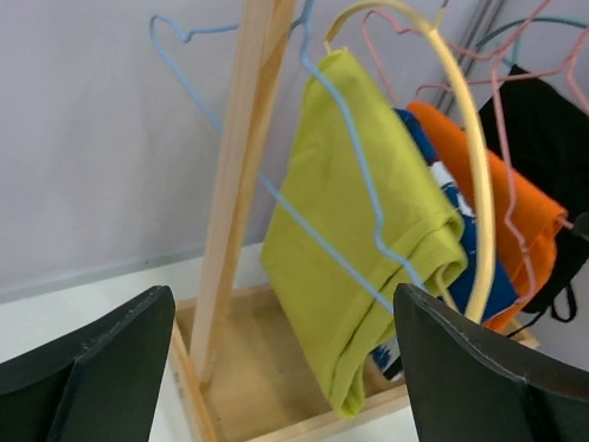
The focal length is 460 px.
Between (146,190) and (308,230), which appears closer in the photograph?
(308,230)

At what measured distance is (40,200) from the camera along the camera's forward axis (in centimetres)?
60.0

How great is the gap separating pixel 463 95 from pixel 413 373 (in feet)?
0.86

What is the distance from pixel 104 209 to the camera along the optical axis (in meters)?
0.66

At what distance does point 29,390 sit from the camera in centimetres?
6.6

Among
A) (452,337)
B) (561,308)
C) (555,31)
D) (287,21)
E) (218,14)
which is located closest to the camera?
(452,337)

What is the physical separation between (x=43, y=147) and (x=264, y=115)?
36.0 centimetres

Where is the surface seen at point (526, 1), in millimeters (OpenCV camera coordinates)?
(390, -368, 796)

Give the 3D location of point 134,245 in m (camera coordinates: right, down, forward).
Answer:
(-0.260, 0.040, 0.741)

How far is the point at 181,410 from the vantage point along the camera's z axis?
0.59 m

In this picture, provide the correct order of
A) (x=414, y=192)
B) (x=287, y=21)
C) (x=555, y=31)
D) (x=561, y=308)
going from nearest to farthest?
(x=287, y=21), (x=414, y=192), (x=561, y=308), (x=555, y=31)

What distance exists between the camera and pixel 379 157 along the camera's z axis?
422 mm

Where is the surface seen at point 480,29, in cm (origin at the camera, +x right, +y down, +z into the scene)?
(31.5, -32.5, 80.0)

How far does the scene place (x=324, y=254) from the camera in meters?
0.51

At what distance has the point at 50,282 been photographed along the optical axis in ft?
2.26

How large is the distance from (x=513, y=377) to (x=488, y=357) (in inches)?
0.46

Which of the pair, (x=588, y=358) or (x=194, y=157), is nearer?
(x=194, y=157)

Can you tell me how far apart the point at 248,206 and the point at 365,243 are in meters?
0.12

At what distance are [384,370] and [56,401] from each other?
0.58 m

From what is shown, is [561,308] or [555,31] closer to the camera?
[561,308]

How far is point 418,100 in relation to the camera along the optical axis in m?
0.85

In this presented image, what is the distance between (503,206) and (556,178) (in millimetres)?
144

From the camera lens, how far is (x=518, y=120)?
2.048 feet
